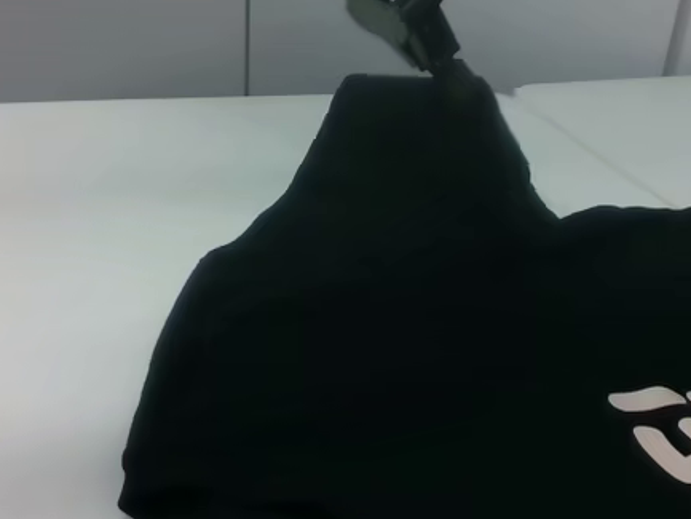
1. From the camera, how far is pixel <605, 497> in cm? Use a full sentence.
Pixel <605, 497> is at a depth of 37.1 cm.
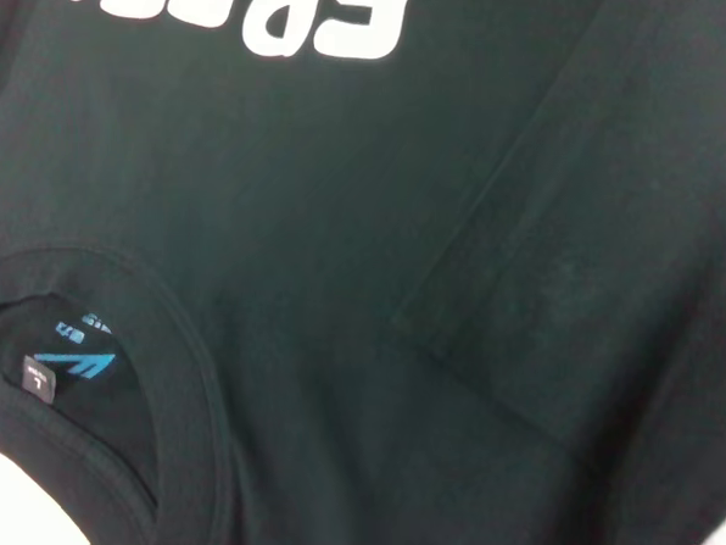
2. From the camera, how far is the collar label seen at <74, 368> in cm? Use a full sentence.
The collar label seen at <74, 368> is at a depth of 28.4 cm.
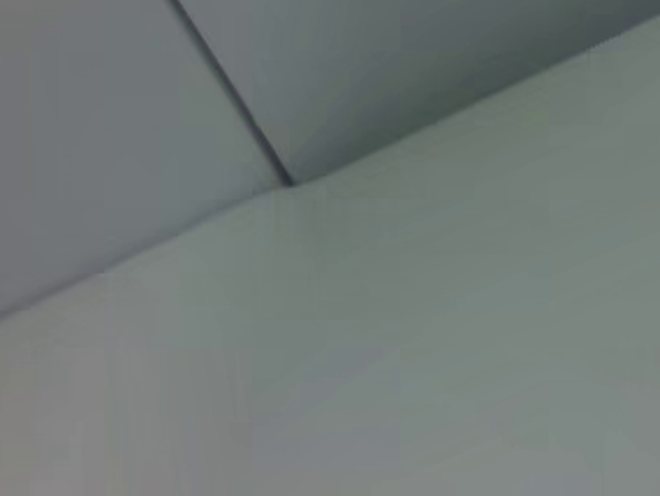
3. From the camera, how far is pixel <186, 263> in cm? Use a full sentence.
Pixel <186, 263> is at a depth of 93.1 cm.
